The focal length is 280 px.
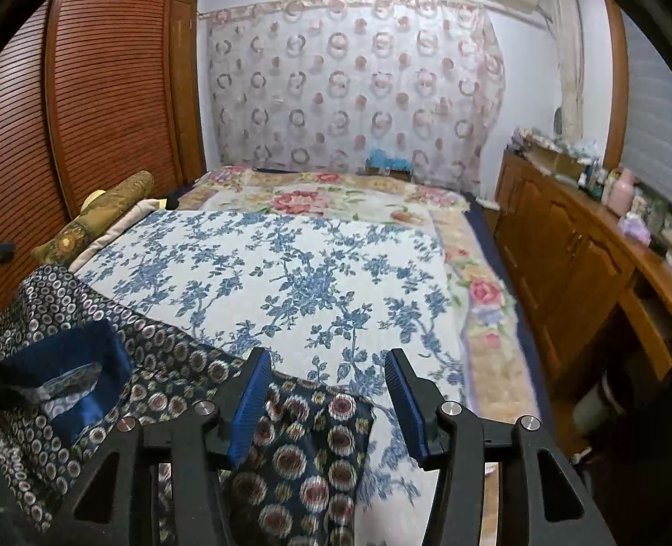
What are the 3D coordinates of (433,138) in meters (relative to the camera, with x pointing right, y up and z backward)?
(0.721, 0.997, -1.817)

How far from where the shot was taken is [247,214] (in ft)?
1.603

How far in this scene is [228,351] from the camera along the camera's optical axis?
252 millimetres

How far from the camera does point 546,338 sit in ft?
3.604

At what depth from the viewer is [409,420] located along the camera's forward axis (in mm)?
78

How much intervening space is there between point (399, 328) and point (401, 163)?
188.4 cm

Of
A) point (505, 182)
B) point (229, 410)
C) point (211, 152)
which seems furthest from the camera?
point (211, 152)

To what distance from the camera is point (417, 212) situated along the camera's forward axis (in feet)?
3.872

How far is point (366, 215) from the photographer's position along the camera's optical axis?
1.124m

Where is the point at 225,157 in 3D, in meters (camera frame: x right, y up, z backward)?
(-0.970, 1.044, -2.224)

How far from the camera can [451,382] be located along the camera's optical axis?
0.758 ft

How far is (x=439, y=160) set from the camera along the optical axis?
1.890 meters

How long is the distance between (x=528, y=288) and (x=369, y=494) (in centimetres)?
164.5

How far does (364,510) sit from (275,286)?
0.257 m

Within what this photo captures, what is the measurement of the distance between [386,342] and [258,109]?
2.270 metres

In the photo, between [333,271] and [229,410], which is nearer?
[229,410]

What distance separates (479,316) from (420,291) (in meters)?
0.448

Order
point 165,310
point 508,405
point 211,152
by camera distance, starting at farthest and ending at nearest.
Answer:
1. point 211,152
2. point 508,405
3. point 165,310

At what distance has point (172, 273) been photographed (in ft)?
1.145

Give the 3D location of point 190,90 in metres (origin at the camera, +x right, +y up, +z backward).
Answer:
(-1.151, 1.496, -1.694)

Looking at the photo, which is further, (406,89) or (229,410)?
(406,89)

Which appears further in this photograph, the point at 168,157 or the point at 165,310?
the point at 168,157

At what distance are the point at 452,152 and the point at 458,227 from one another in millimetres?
1085
